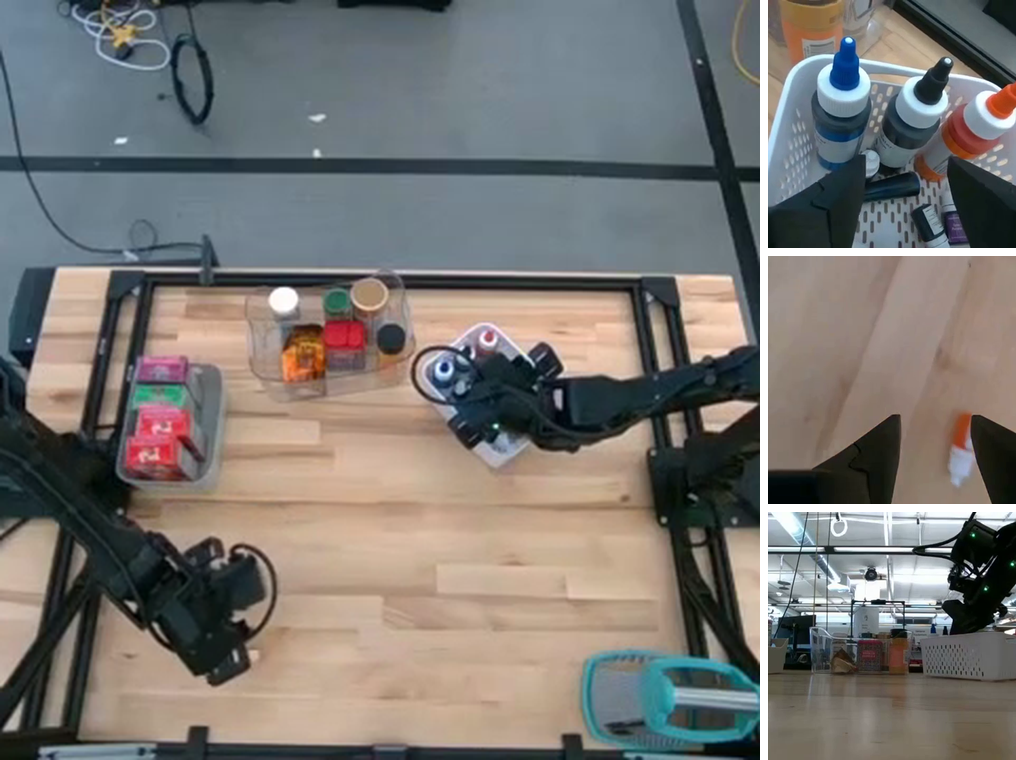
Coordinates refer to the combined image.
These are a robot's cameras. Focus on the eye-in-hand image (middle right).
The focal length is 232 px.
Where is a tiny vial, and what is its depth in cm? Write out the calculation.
Position in the image: (959, 450)
Edges: (957, 486), (968, 413)
Size in pixels = sqrt((968 - 957)^2 + (486 - 413)^2) = 74 px
Actual size ≈ 5.6 cm
Distance from the camera = focal length * actual size / size in pixels = 232 * 5.6 / 74 = 17.6 cm
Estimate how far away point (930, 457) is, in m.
0.17
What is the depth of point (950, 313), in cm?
16.8
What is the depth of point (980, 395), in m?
0.18
